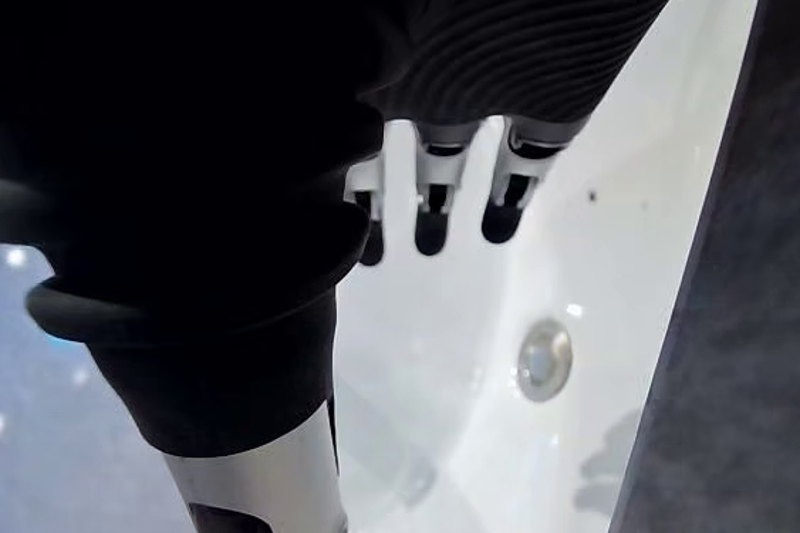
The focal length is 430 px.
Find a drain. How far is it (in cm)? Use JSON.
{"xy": [540, 358], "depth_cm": 28.6}
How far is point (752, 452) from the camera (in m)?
0.111
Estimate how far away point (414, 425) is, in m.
0.349
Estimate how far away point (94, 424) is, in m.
0.413
